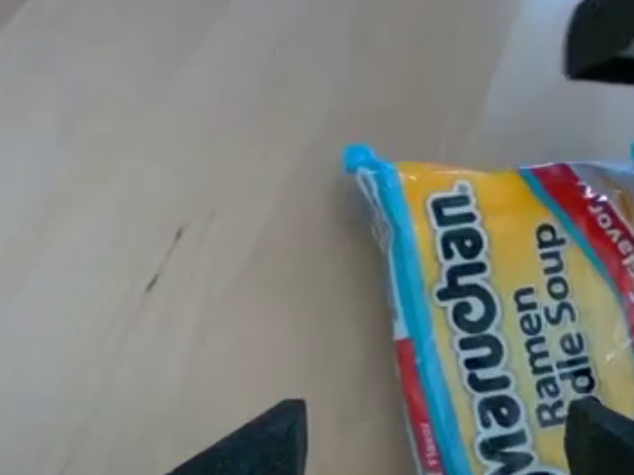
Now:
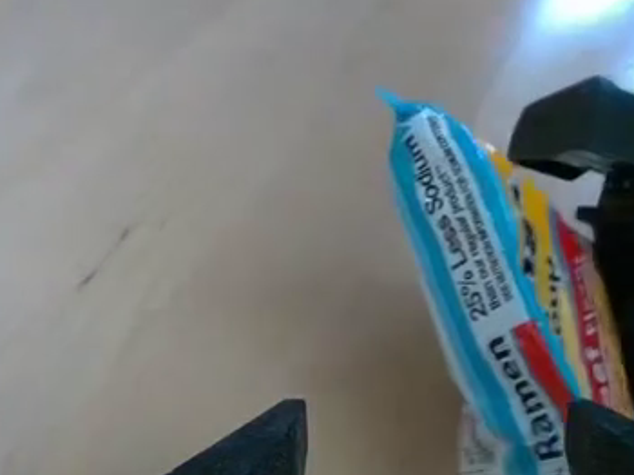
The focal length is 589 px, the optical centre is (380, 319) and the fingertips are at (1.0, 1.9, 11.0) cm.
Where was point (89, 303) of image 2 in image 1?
[155, 309]
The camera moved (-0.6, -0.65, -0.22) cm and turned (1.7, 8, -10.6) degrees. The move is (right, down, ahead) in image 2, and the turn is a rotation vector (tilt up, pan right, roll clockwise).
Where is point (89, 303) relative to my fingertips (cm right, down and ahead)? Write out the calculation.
Match in image 1: (155, 309)
Lens distortion: small
With the camera's turn undone = (155, 309) rotated by (-1.7, -8, 10.6) degrees = (60, 274)
Shift in x = 60 - 89 = -29 px
Pixels from centre = 60 - 380 = -320 px
Depth = (focal length * move right - pixels from centre * move ahead) / shift = (589 * (-0.6) - (-320) * (-0.22)) / (-29) = (-353.4 - 70.4) / (-29) = -423.8 / (-29) = 14.6 cm
Right of the camera = (x - centre x) * depth / focal length = (89 - 380) * 14.6 / 589 = -7.2 cm
Down from the camera = (y - centre y) * depth / focal length = (303 - 319) * 14.6 / 589 = -0.4 cm
From the fingertips = (right, down, depth) - fingertips = (-7.2, -0.4, 14.6) - (1.0, 1.9, 11.0) = (-8.2, -2.3, 3.6) cm
If I closed now, would that point be between the fingertips? no
